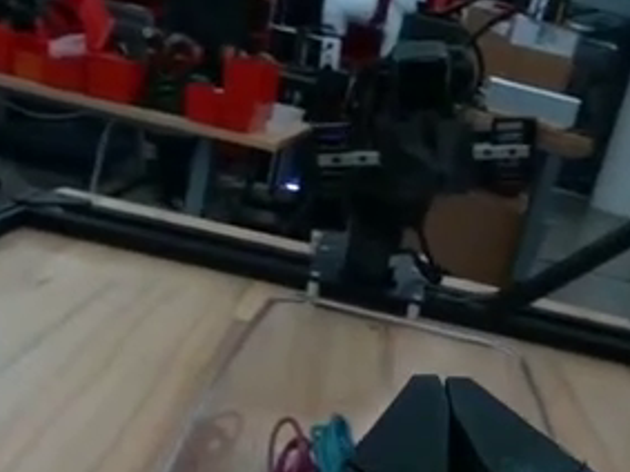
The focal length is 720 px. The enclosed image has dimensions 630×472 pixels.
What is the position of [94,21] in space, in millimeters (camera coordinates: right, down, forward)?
(-657, -644, 2305)

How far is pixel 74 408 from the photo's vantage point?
0.458 m

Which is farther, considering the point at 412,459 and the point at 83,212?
the point at 83,212

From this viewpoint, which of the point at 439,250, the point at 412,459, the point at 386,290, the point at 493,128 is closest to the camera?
the point at 412,459

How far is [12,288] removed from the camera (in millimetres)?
619

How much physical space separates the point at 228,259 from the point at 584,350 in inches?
15.80

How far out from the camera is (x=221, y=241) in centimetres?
82.9

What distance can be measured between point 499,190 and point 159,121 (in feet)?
5.646

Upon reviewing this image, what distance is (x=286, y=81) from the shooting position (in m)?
2.721

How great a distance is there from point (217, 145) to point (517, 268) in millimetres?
1104

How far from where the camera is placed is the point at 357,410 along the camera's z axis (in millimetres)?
533

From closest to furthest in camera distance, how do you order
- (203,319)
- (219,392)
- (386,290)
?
(219,392)
(203,319)
(386,290)

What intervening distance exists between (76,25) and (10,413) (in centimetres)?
207.0

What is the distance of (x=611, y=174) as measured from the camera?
499.5 cm

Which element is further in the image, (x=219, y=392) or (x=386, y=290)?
(x=386, y=290)

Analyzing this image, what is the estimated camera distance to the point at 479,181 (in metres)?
0.602

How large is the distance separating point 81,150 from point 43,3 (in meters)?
0.620

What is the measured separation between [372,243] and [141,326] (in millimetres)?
265

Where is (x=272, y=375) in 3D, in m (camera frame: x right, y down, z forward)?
(-0.032, 0.109, 0.560)

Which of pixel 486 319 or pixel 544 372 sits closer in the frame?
pixel 544 372

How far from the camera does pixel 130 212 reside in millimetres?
852

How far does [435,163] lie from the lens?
1.818ft

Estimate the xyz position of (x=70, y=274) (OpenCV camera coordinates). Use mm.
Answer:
(-219, 37, 674)
